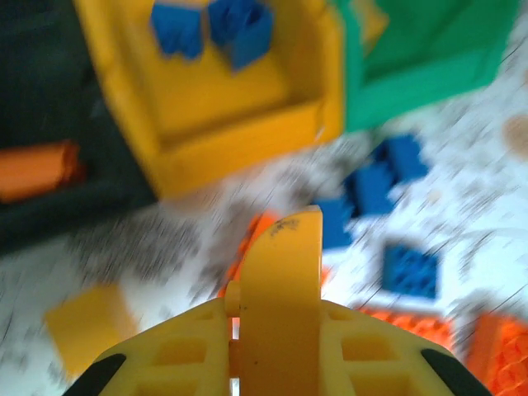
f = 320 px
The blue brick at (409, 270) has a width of 3.2 cm.
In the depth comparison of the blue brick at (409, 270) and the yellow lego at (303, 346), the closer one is the yellow lego.
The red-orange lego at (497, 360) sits 19.6 cm from the camera.
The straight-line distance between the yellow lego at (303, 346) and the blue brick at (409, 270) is 15.7 cm.
